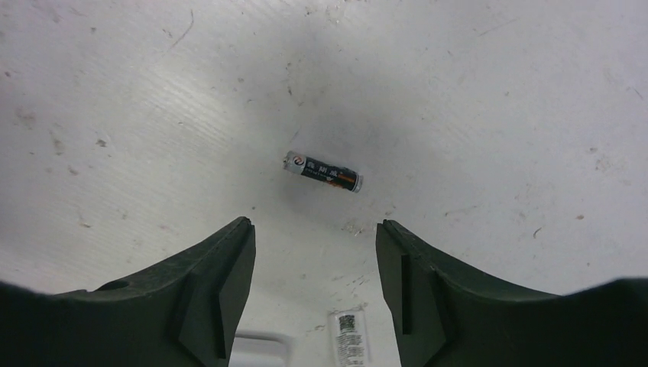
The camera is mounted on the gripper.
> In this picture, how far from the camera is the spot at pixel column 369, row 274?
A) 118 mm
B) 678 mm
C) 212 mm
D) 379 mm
C
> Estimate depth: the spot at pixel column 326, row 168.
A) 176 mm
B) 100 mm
A
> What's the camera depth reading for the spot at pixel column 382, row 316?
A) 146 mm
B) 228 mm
B
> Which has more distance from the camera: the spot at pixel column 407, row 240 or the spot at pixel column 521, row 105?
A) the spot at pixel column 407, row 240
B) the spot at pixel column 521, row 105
B
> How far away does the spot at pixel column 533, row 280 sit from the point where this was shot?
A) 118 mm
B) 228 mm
B
